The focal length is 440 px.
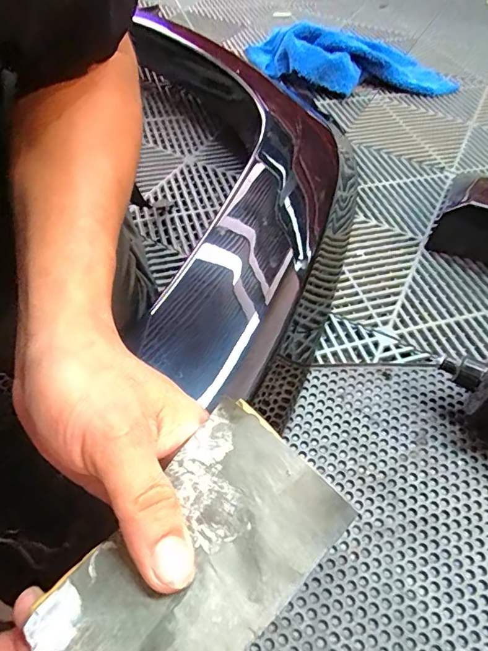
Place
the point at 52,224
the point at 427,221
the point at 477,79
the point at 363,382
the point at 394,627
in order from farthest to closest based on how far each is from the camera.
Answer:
the point at 477,79 → the point at 427,221 → the point at 363,382 → the point at 394,627 → the point at 52,224

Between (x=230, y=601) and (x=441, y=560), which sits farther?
(x=441, y=560)

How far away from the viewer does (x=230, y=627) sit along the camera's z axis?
5.75 inches

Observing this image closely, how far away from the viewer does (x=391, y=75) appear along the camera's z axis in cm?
93.6

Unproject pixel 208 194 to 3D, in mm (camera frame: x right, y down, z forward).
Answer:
(-55, -202, 672)

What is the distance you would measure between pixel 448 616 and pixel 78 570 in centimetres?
30.8

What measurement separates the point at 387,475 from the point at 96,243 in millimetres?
331

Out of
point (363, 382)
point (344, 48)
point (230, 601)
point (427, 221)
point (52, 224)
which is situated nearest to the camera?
point (230, 601)

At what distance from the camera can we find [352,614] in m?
0.34

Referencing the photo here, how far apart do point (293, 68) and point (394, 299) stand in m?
0.60

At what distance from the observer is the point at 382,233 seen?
63.8cm

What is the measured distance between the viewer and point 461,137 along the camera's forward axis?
829 mm

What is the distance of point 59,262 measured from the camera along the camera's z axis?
220 mm

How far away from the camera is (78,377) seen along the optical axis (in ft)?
0.57

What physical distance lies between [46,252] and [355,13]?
1512 millimetres

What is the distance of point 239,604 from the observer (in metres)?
0.15

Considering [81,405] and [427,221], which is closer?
[81,405]

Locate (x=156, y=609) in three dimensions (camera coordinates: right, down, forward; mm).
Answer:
(-31, 100, 154)

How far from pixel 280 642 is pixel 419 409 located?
24.7 cm

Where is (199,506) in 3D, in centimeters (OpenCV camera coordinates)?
(-1.8, 7.3, 17.6)

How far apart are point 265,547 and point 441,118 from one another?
94.5 cm

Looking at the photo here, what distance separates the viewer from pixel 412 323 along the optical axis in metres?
0.53
